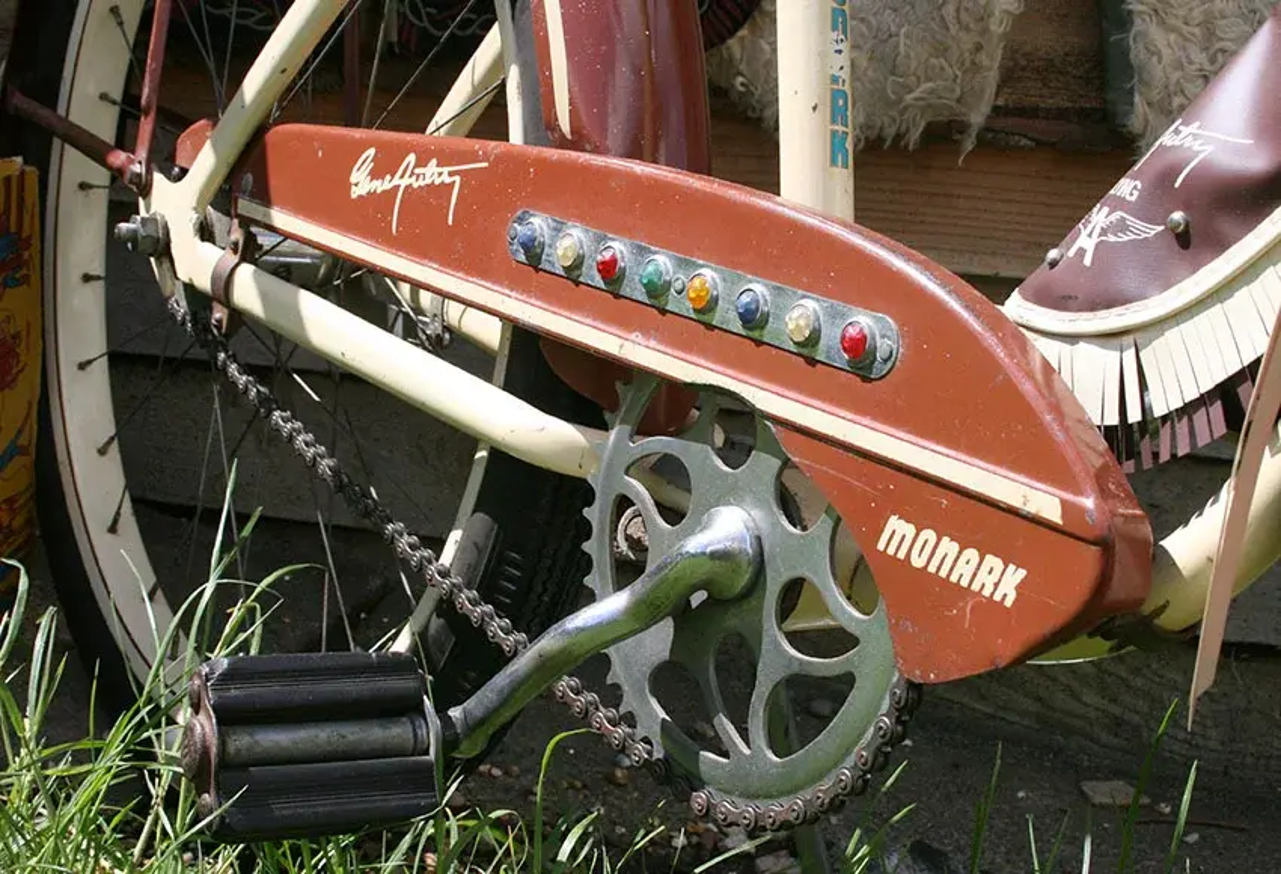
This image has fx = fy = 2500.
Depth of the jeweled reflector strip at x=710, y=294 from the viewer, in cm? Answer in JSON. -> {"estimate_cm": 102.3}
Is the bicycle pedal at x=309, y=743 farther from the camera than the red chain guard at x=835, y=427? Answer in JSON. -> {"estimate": true}
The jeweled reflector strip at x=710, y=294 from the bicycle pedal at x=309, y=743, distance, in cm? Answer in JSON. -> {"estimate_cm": 29.2}
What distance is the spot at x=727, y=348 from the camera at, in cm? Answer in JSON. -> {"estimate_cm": 102.2}
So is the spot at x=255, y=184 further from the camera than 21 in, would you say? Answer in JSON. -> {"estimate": true}
